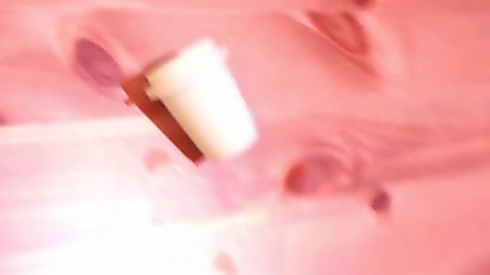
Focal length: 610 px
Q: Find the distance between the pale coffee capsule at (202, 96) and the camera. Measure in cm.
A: 23.3cm
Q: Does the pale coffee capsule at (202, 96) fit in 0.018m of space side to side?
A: No
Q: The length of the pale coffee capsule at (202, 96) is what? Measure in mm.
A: 45mm
